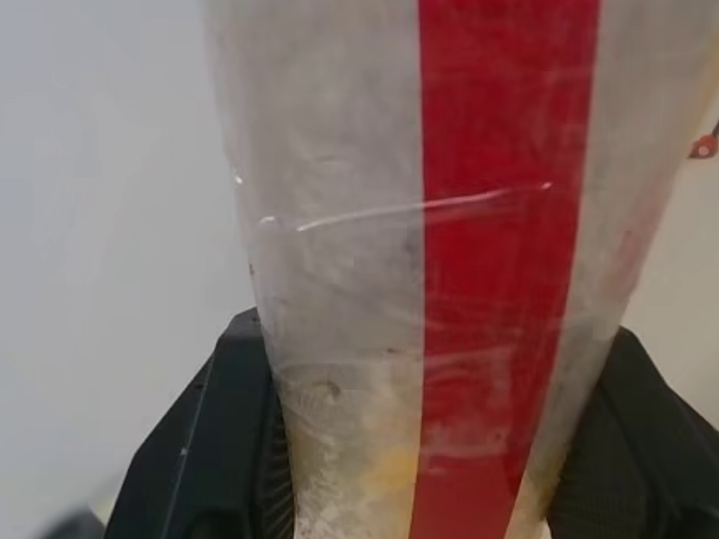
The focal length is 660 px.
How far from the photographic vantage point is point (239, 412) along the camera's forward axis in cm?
6.4

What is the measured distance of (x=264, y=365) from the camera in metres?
0.07

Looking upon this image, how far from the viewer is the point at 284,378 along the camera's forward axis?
0.227ft

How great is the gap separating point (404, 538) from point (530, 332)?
0.107ft

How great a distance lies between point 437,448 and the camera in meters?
0.07

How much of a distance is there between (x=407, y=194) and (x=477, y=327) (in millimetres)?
14

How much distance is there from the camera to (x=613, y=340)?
0.237 ft

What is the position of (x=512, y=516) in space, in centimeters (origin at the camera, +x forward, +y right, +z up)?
(7.6, 1.8, -2.9)

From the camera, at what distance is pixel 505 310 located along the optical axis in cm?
6.0

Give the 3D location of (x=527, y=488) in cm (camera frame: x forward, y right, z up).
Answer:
(7.4, 1.9, -2.5)

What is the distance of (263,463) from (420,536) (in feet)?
0.09

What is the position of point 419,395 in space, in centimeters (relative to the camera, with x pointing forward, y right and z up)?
(6.5, 0.6, -1.2)

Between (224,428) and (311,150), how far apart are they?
0.090ft

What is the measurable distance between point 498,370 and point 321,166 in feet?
0.08

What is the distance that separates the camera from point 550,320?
0.06 m

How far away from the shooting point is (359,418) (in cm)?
6.9

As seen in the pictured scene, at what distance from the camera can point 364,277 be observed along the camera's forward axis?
0.198 ft
